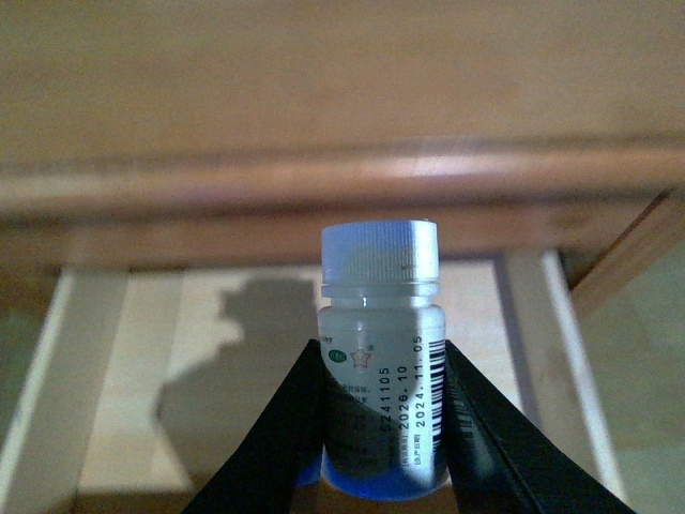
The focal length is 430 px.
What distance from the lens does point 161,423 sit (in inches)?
12.44

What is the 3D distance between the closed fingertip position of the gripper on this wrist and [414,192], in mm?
99

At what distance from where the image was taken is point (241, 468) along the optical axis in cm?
6.2

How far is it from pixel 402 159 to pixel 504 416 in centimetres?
11.9

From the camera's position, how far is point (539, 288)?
0.280 metres

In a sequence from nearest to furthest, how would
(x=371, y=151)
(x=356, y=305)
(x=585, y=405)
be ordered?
1. (x=356, y=305)
2. (x=371, y=151)
3. (x=585, y=405)

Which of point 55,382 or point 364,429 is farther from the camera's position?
point 55,382

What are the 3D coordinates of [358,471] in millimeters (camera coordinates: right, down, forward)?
(3, 41, 82)

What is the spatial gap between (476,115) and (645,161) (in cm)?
7.0

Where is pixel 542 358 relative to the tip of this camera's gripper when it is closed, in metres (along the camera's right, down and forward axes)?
(0.124, 0.041, 0.180)

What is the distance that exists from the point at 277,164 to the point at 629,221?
0.199 metres

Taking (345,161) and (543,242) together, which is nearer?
(345,161)

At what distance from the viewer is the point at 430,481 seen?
0.083 metres

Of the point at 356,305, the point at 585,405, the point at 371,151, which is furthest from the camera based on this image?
the point at 585,405

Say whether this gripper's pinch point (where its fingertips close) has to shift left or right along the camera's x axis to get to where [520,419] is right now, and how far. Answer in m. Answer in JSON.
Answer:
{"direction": "right", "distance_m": 0.022}

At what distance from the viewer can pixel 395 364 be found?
3.15 inches

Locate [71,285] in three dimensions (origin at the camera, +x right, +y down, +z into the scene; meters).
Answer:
(-0.185, 0.016, 0.288)

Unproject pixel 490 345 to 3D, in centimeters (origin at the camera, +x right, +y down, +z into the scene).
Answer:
(11.3, 6.4, 32.5)

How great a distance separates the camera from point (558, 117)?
0.171m

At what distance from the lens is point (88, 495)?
294mm

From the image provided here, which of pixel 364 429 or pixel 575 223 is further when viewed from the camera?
pixel 575 223

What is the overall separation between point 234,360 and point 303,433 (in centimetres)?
28.2

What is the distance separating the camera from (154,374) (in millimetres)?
333

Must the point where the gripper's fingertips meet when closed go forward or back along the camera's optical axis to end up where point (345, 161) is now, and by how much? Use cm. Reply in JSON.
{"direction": "forward", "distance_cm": 7.0}

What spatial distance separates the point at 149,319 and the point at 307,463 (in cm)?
31.8

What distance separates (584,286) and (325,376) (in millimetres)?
294

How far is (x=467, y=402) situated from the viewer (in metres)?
0.076
